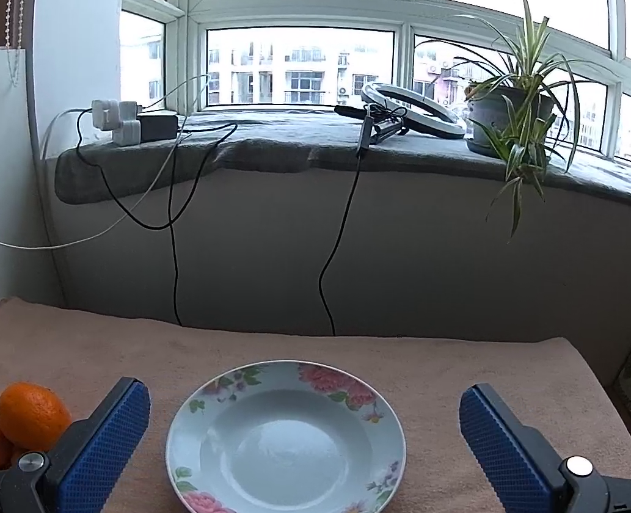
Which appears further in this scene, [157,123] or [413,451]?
[157,123]

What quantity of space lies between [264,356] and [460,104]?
108.4cm

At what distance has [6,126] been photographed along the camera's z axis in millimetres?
407

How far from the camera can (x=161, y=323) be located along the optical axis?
42.5 cm

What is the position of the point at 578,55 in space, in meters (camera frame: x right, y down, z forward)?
(0.986, -0.764, 1.002)

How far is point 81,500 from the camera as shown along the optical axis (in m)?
0.058

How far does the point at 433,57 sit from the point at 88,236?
1.133 meters

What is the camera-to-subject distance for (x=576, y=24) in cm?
97.3

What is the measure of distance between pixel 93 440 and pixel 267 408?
0.250 metres

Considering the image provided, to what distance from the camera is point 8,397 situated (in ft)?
0.700

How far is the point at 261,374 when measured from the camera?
1.050 ft

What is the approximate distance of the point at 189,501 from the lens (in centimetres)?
19.7

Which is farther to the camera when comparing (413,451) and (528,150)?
(528,150)

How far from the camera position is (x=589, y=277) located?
0.527 m

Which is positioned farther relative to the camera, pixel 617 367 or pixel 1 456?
pixel 617 367

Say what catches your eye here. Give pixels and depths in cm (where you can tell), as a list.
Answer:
- potted plant (514, 118): 38.8 cm
- oranges (32, 415): 21.4 cm
- flowered plate (286, 451): 27.1 cm
- ring light (413, 109)

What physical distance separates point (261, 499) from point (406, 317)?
0.387m

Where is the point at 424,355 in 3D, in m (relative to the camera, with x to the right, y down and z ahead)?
(0.120, 0.107, 0.390)
